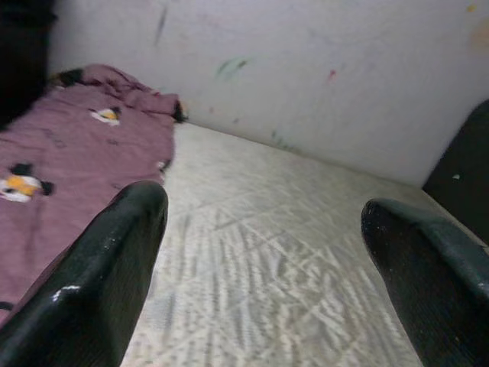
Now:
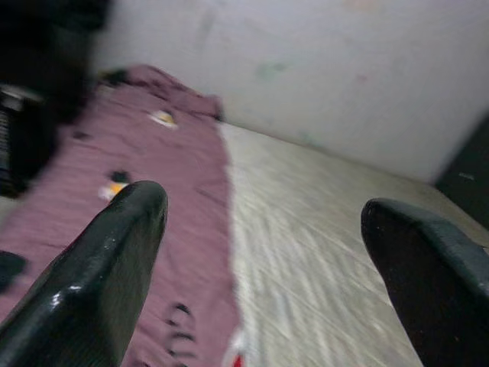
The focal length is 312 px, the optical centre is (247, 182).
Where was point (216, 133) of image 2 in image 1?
[168, 131]
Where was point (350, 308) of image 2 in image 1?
[256, 314]
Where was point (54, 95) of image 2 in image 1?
out of view
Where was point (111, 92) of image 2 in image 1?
[59, 91]
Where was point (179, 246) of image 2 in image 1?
[56, 239]
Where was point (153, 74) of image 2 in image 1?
[110, 74]
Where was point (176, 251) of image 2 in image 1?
[48, 244]
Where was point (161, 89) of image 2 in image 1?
[116, 88]
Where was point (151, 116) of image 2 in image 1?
[93, 113]
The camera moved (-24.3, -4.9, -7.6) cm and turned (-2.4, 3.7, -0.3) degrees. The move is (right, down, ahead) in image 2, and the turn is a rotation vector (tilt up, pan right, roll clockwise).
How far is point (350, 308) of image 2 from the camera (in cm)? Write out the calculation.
In image 1: (256, 314)
Lens distortion: small
Corrected for the turn = (256, 314) rotated by (2.4, -3.7, 0.3) degrees = (235, 299)
Parallax in x = 235 − 350 = -115 px
Pixels from centre = 235 − 247 = -12 px
Depth = (focal length × move right − pixels from centre × move ahead) / parallax = (312 × (-24.3) − (-12) × (-7.6)) / (-115) = (-7581.6 − 91.2) / (-115) = -7672.8 / (-115) = 66.7 cm
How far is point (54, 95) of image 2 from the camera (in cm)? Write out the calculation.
In image 1: out of view, so can't triangulate
Depth ≈ 98.8 cm
